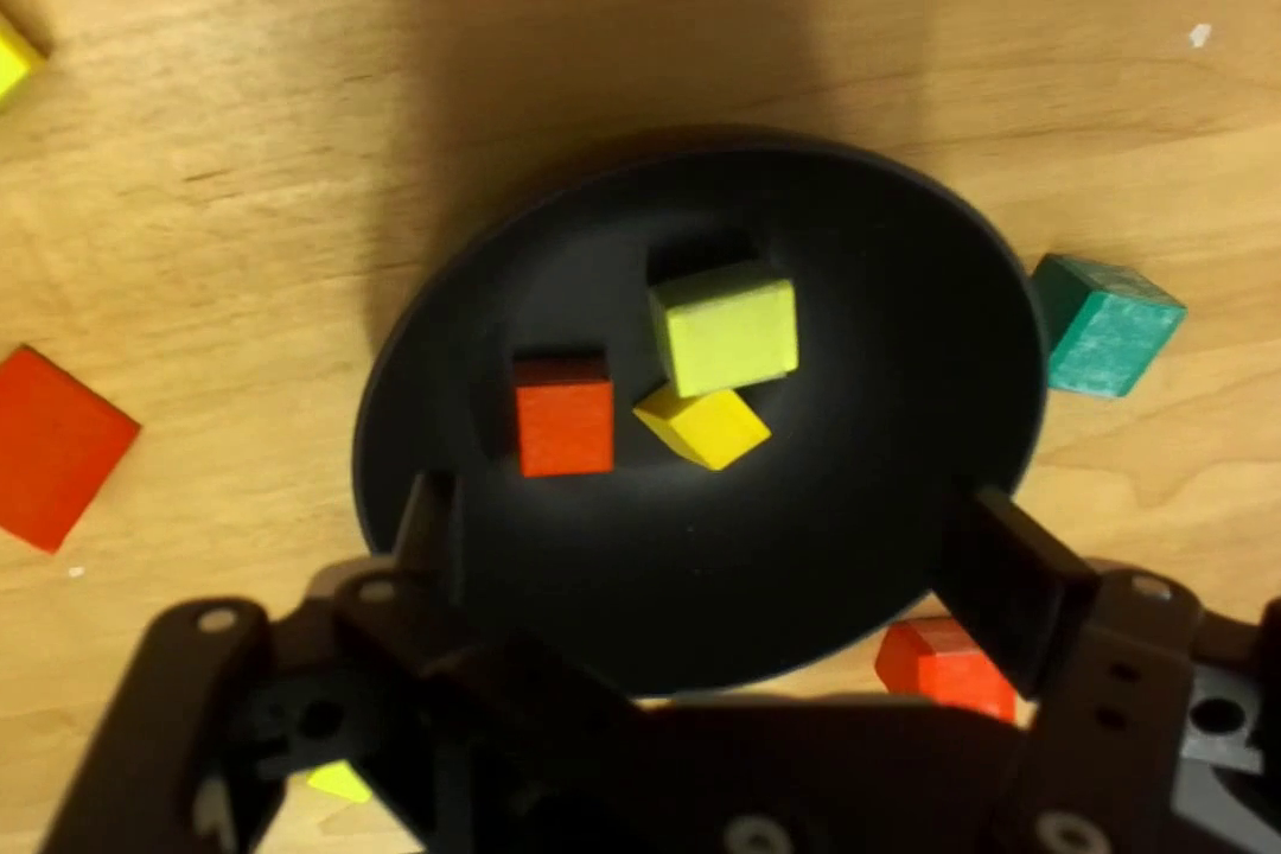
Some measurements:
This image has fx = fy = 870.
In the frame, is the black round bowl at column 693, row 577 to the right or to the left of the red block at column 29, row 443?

Right

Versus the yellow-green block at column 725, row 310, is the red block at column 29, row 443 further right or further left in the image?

Left

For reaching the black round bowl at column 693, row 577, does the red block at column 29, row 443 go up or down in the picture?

Down

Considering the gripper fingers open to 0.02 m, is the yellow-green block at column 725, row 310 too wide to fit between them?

Yes

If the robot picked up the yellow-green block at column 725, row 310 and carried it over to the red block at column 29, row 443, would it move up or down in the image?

Down

